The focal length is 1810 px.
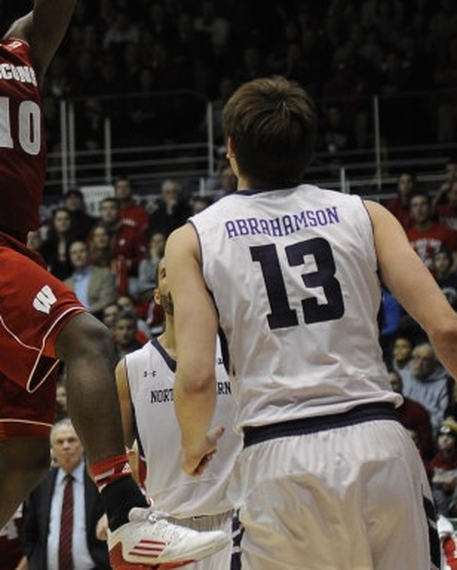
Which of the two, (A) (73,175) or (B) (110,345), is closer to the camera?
(B) (110,345)

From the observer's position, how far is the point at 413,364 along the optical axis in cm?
1411

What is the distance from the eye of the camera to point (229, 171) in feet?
54.0

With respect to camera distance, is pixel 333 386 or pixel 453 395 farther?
pixel 453 395

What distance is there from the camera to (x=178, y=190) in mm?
16845

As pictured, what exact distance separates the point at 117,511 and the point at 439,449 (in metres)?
7.45

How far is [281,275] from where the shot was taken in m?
4.91

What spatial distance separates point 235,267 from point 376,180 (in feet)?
41.6

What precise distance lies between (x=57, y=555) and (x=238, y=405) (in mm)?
7002

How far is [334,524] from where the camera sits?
478cm

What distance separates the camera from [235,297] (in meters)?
4.92

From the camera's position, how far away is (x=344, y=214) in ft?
16.4

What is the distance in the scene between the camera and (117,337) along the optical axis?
14.6m

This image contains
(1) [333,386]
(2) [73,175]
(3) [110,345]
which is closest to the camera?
(1) [333,386]

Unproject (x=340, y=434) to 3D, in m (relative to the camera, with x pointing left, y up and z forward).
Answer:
(-0.30, -0.40, 4.84)

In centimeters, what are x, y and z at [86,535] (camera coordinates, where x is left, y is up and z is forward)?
(92, -163, 1178)

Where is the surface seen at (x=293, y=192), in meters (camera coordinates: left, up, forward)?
(-0.18, 0.26, 5.06)

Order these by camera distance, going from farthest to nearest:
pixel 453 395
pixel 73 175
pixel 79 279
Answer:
pixel 73 175 > pixel 79 279 > pixel 453 395

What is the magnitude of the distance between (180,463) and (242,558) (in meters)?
3.06

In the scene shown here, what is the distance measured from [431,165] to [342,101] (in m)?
1.16

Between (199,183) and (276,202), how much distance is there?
13382mm

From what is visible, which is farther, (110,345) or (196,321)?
(110,345)

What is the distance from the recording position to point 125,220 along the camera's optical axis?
16983mm
